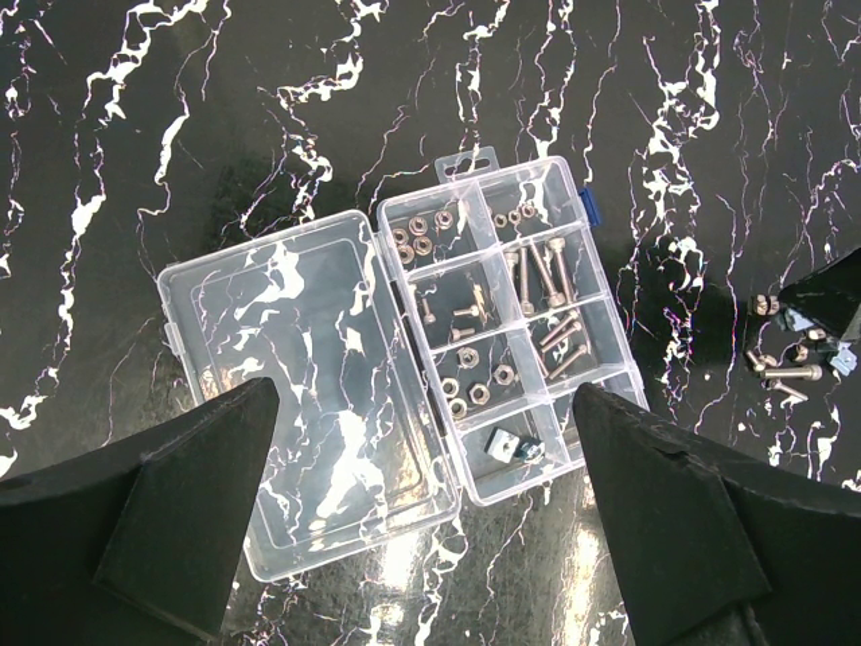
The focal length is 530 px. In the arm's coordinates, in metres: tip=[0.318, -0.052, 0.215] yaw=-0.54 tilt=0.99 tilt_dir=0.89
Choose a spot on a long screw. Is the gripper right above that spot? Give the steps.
Long screw: at (554, 299)
Where the gripper would land: (363, 388)
Error right in the image ≈ 0.132 m
Error up in the image ≈ 0.064 m
Image right, in the arm's axes = (cos(yaw), sin(yaw)) = (cos(-0.54), sin(-0.54)) = (0.858, -0.514)
Image up, in the arm's axes = (-sin(yaw), cos(yaw)) = (0.514, 0.858)
Move = error right × image right + error up × image up = 0.132 × (0.858, -0.514) + 0.064 × (0.514, 0.858) = (0.146, -0.013) m
New position = tip + move = (0.318, -0.052) + (0.146, -0.013) = (0.464, -0.065) m
Distance to move = √(0.146² + (-0.013)²) = 0.147 m
Lined up (within 0.02 m)? 0.147 ≥ 0.02, so no
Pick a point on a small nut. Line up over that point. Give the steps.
Small nut: at (479, 396)
Where the gripper would land: (363, 388)
Error right in the image ≈ 0.080 m
Error up in the image ≈ -0.005 m
Image right, in the arm's axes = (cos(yaw), sin(yaw)) = (cos(-0.54), sin(-0.54)) = (0.858, -0.514)
Image up, in the arm's axes = (-sin(yaw), cos(yaw)) = (0.514, 0.858)
Move = error right × image right + error up × image up = 0.080 × (0.858, -0.514) + (-0.005) × (0.514, 0.858) = (0.066, -0.045) m
New position = tip + move = (0.318, -0.052) + (0.066, -0.045) = (0.384, -0.097) m
Distance to move = √(0.066² + (-0.045)²) = 0.080 m
Already lined up (within 0.02 m)? 0.080 ≥ 0.02, so no
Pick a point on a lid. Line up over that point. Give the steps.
Lid: at (291, 306)
Where the gripper would land: (363, 388)
Error right in the image ≈ -0.049 m
Error up in the image ≈ 0.052 m
Image right, in the arm's axes = (cos(yaw), sin(yaw)) = (cos(-0.54), sin(-0.54)) = (0.858, -0.514)
Image up, in the arm's axes = (-sin(yaw), cos(yaw)) = (0.514, 0.858)
Move = error right × image right + error up × image up = -0.049 × (0.858, -0.514) + 0.052 × (0.514, 0.858) = (-0.015, 0.070) m
New position = tip + move = (0.318, -0.052) + (-0.015, 0.070) = (0.303, 0.018) m
Distance to move = √((-0.015)² + 0.070²) = 0.072 m
Already lined up (within 0.02 m)? 0.072 ≥ 0.02, so no
